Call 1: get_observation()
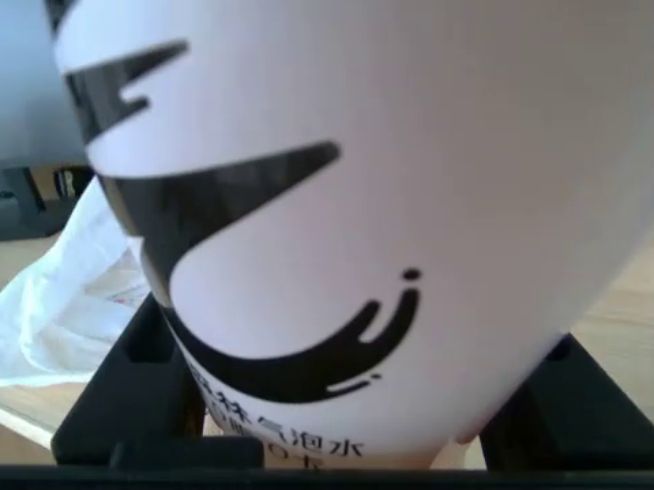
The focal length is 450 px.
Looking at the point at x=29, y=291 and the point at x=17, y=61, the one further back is the point at x=17, y=61.
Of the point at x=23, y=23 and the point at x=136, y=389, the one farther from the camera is the point at x=23, y=23.
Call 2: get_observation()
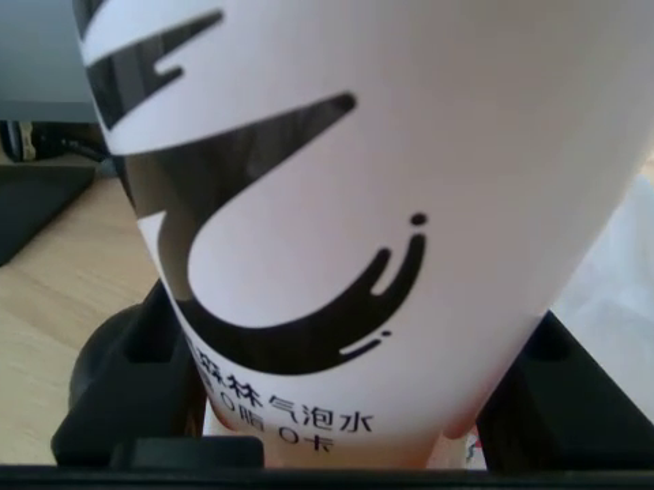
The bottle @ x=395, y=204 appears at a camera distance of 4.9 cm.
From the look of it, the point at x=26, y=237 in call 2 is 39.8 cm from the camera.
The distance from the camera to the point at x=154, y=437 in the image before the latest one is 6.6 cm.
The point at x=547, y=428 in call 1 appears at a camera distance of 7.0 cm.
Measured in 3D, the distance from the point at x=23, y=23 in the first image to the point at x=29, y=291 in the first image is 50.4 cm.
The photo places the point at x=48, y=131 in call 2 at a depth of 51.9 cm.
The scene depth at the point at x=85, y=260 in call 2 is 37.8 cm.
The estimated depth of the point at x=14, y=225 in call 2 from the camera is 40.8 cm.
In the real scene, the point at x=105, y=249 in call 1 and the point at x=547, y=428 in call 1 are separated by 53.7 cm, point to point.
